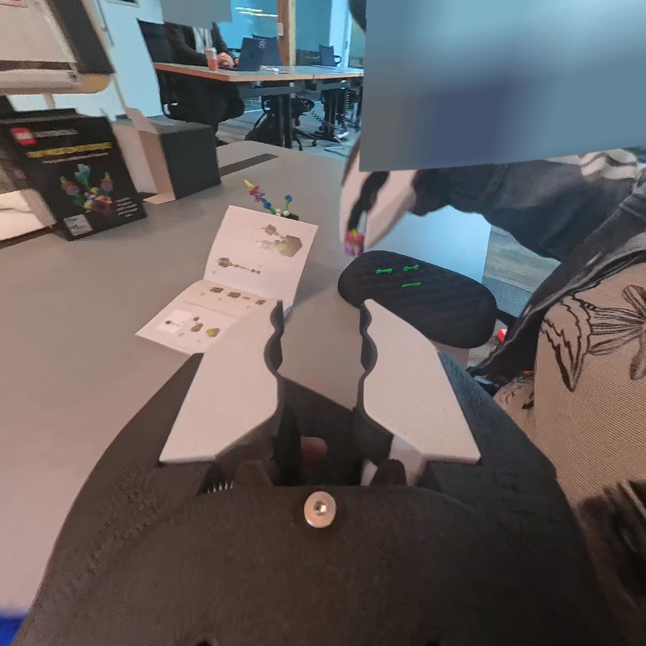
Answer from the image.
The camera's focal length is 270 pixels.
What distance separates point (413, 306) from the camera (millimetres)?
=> 297 mm
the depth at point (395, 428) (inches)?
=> 2.7 in
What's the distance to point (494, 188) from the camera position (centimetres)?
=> 28.5 cm
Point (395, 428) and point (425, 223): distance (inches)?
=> 20.4 in
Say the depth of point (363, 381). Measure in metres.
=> 0.082 m
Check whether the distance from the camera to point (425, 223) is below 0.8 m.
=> yes
